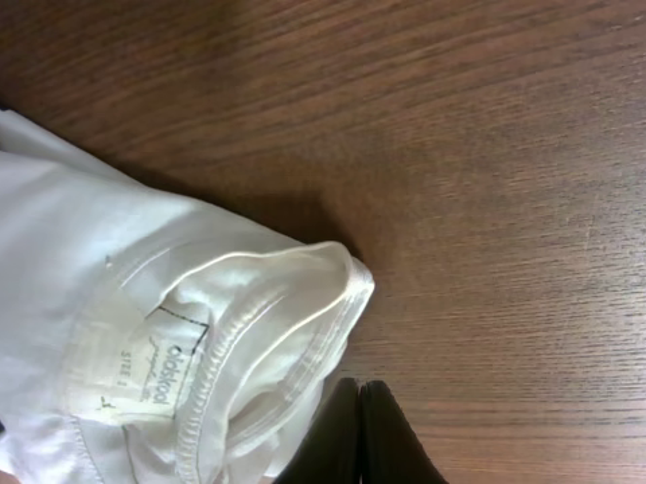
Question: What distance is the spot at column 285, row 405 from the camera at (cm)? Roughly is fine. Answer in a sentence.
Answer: From where the picture was taken, the spot at column 285, row 405 is about 17 centimeters away.

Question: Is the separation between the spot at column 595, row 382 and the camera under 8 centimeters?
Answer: no

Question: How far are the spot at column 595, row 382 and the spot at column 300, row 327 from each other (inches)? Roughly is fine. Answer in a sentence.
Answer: The Euclidean distance from the spot at column 595, row 382 to the spot at column 300, row 327 measures 5 inches.

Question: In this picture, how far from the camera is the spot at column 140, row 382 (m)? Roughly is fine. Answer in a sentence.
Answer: Seen from the camera, the spot at column 140, row 382 lies at a depth of 0.19 meters.

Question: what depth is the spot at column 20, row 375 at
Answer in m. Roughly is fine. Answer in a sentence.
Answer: Along the camera's viewing axis, the spot at column 20, row 375 is 0.21 meters out.

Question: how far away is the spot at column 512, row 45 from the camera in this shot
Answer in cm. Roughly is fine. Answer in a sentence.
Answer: Seen from the camera, the spot at column 512, row 45 lies at a depth of 12 centimeters.

